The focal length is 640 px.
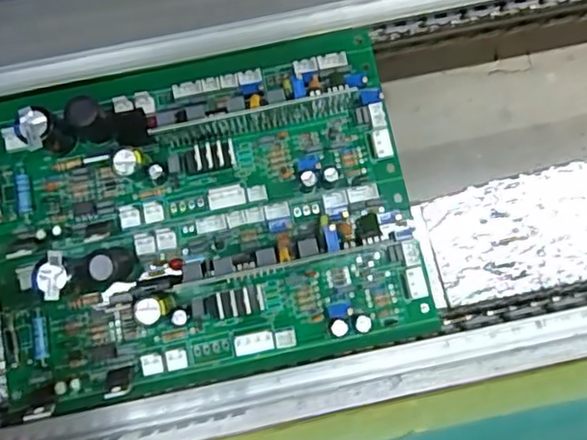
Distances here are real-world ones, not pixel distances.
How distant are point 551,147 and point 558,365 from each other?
0.534 ft

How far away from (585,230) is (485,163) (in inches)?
2.60

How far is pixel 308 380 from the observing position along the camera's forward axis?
0.888 ft

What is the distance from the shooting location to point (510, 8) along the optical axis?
29.1 centimetres

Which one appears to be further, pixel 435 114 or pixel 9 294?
pixel 435 114

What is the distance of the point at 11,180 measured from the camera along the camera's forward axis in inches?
11.11

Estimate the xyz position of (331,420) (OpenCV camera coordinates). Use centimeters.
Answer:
(1.4, 7.4, 26.0)

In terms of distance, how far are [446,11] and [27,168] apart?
0.665 feet

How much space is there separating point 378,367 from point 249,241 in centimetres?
7.3

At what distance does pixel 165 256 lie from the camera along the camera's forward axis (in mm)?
278

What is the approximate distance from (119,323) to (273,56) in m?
0.132

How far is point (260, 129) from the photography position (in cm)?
28.3

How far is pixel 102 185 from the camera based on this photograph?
282 millimetres

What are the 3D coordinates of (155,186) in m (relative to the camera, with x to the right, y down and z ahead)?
(-0.060, -0.016, 0.280)

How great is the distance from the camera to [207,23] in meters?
0.279

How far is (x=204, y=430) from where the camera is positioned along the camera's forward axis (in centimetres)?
26.2

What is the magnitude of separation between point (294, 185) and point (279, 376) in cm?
7.8

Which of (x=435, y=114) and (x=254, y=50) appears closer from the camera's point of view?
(x=254, y=50)

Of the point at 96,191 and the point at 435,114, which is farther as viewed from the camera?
the point at 435,114

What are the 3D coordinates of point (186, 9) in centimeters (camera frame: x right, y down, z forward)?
(-4.8, -9.5, 27.8)

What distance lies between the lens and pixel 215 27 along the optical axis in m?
0.279
